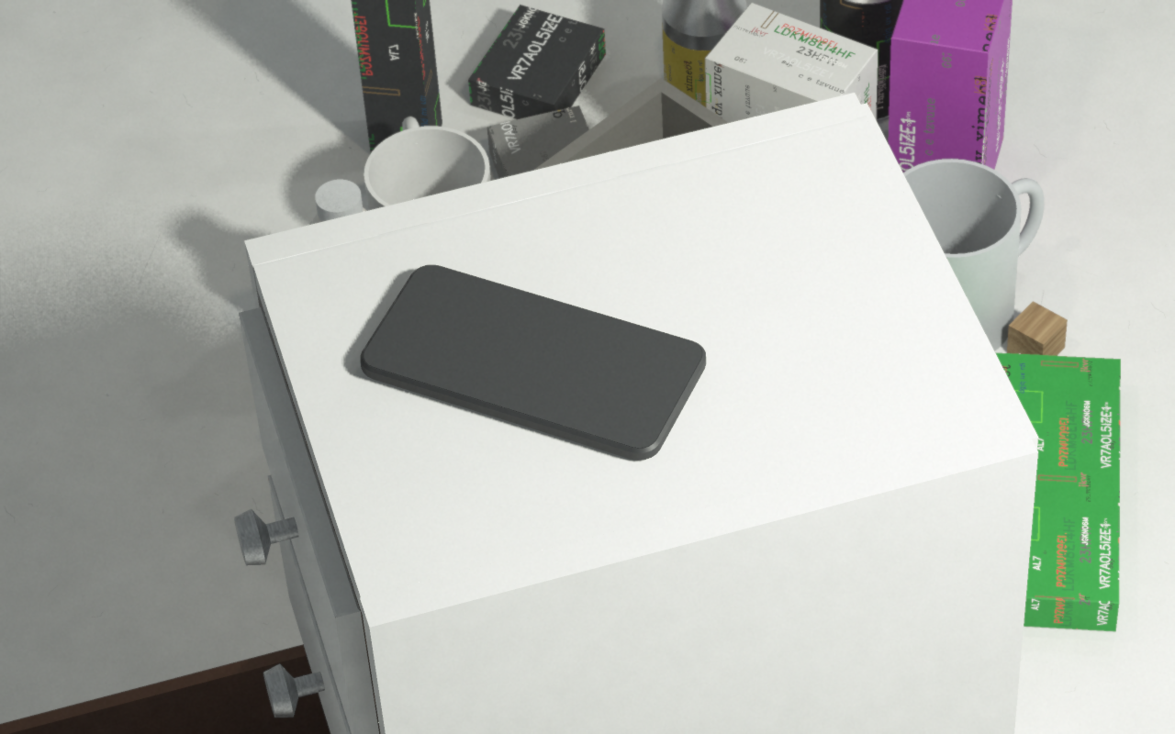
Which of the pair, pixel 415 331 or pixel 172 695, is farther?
pixel 172 695

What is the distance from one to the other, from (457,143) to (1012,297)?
394 millimetres

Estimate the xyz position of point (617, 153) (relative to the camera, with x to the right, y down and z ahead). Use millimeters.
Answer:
(15, -107, 1730)

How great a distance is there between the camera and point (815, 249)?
1681 millimetres

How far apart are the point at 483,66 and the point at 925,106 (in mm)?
348

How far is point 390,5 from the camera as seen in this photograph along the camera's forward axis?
92.90 inches

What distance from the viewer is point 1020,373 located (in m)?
2.270

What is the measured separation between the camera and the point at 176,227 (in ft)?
7.992

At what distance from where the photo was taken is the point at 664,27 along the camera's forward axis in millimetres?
2428

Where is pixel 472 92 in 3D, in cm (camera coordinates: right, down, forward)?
(-8.3, -19.8, 249.2)

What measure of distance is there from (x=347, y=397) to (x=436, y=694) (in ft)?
0.488

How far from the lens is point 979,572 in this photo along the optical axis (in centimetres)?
164.4

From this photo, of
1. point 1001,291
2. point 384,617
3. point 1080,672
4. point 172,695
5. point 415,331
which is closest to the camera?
point 384,617

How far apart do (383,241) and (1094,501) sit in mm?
671

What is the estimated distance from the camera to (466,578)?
1.555m

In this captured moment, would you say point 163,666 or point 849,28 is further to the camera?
point 849,28

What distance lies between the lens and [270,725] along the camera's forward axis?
1930 mm
